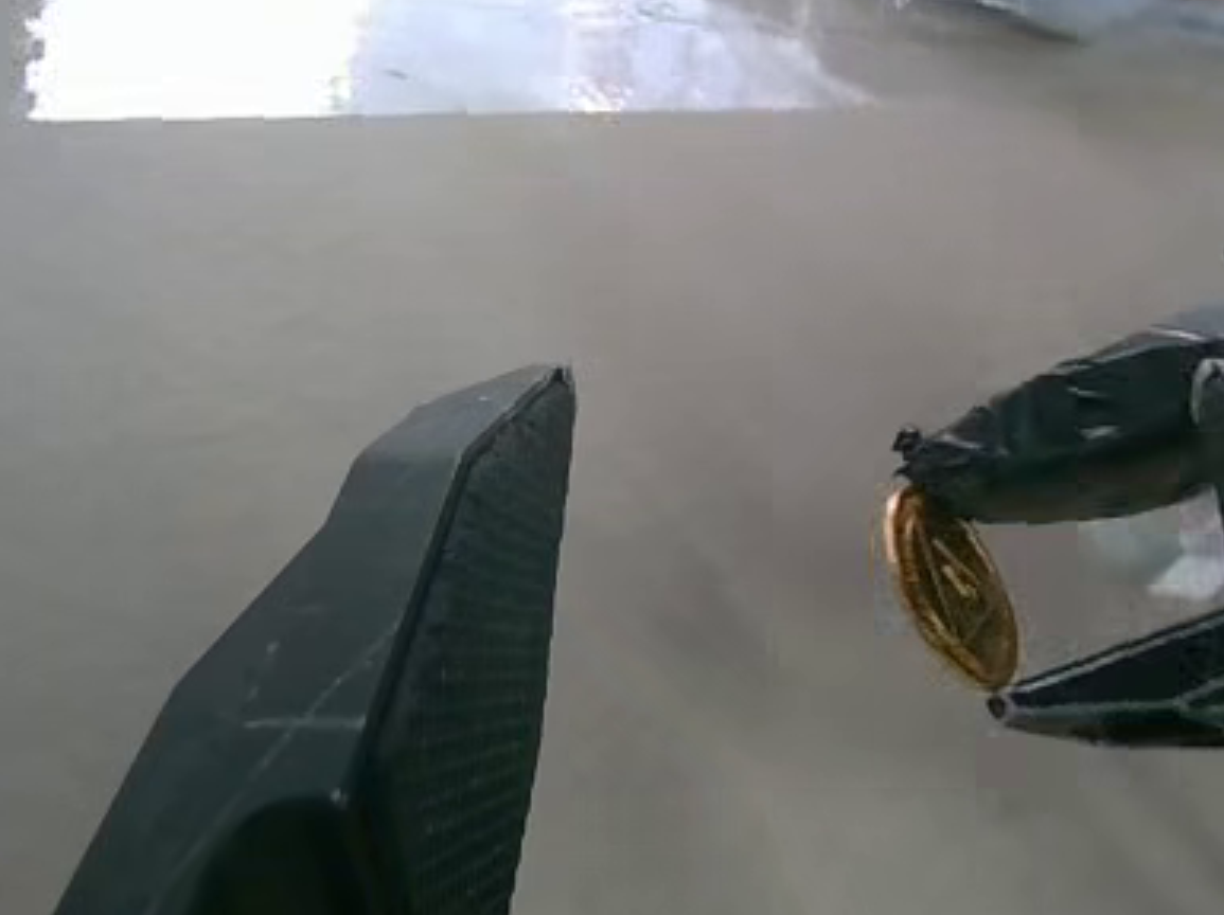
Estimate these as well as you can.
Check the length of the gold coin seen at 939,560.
2.4 cm
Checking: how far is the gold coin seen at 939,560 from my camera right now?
13.9 cm
